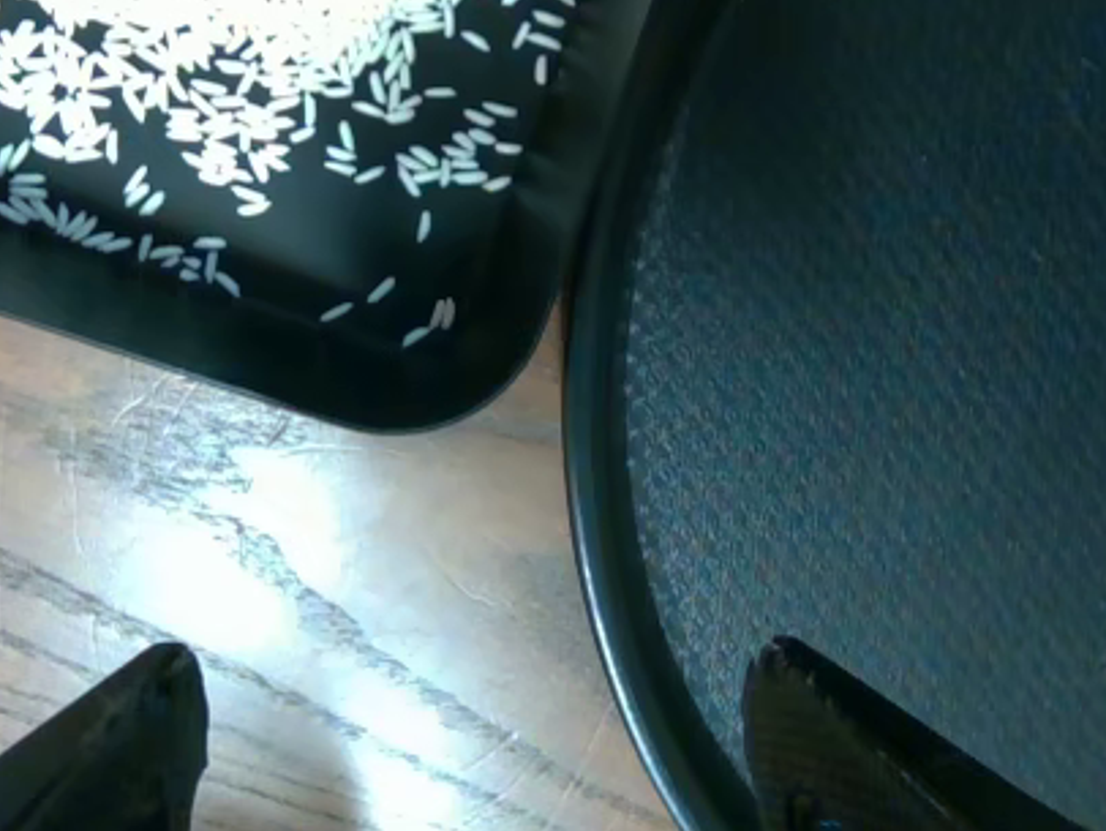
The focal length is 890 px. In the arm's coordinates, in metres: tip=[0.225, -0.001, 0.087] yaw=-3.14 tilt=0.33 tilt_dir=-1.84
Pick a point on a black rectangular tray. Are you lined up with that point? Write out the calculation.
Black rectangular tray: at (393, 396)
Going straight down, the gripper lands at: (427, 463)
Error right in the image ≈ -0.007 m
Error up in the image ≈ 0.019 m
Image right, in the arm's axes = (cos(yaw), sin(yaw)) = (cos(-3.14), sin(-3.14)) = (-1.000, -0.002)
Image up, in the arm's axes = (-sin(yaw), cos(yaw)) = (0.002, -1.000)
Move = error right * image right + error up * image up = -0.007 * (-1.000, -0.002) + 0.019 * (0.002, -1.000) = (0.007, -0.019) m
New position = tip + move = (0.225, -0.001) + (0.007, -0.019) = (0.232, -0.020) m
Length of the move = sqrt(0.007^2 + (-0.019)^2) = 0.02025 m
Lined up (within 0.02 m)? 0.02025 >= 0.02, so no
